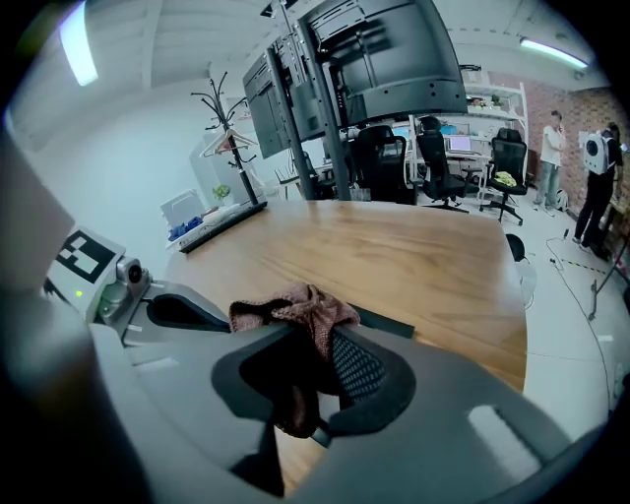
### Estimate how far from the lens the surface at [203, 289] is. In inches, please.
9.9 inches.

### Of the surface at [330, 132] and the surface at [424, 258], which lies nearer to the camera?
The surface at [424, 258].

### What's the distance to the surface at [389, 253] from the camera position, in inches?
8.3 inches.

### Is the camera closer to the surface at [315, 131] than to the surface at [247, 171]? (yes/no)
Yes.

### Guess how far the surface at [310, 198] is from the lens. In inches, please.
27.9 inches.

